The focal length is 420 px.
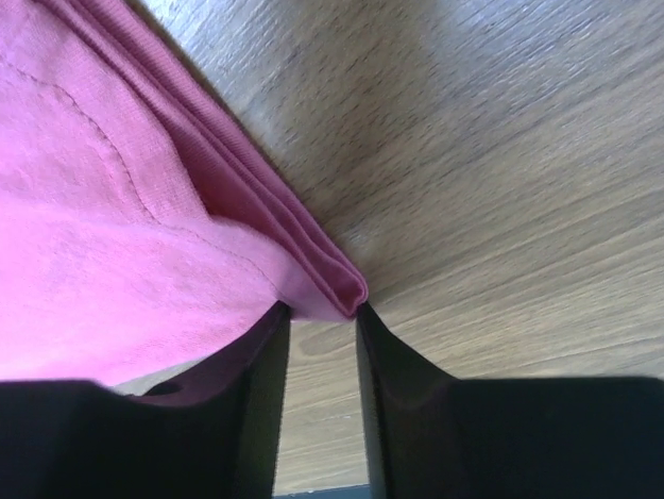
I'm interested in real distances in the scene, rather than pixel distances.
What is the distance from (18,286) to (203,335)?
6.8 cm

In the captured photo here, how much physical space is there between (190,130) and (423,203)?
2.40 inches

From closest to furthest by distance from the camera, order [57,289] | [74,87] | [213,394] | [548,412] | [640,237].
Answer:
[548,412] → [213,394] → [74,87] → [640,237] → [57,289]

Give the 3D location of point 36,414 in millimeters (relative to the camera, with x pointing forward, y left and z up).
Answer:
(33, 23, -13)

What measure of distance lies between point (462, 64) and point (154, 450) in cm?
8.5

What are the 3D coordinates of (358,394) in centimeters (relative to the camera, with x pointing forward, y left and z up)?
(20.6, -1.3, -7.2)

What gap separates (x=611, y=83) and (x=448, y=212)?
4.6cm

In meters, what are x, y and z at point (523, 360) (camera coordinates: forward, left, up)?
(0.170, -0.079, -0.046)

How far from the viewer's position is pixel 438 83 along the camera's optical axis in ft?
0.287

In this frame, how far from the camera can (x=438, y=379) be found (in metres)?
0.077

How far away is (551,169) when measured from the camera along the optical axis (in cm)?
10.1

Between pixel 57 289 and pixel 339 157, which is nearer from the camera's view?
pixel 339 157

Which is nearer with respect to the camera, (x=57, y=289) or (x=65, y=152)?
(x=65, y=152)

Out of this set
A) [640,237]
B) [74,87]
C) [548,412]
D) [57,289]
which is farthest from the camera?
[57,289]

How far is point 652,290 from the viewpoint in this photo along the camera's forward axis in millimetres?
131

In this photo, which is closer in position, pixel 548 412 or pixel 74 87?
pixel 548 412

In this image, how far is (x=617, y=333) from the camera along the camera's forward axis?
151 millimetres

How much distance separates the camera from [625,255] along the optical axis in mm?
120

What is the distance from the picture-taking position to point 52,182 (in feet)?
0.360

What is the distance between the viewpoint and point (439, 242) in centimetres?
12.2

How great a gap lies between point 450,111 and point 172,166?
0.218 ft

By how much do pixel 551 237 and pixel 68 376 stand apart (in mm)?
227

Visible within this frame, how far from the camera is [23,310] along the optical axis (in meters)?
0.165
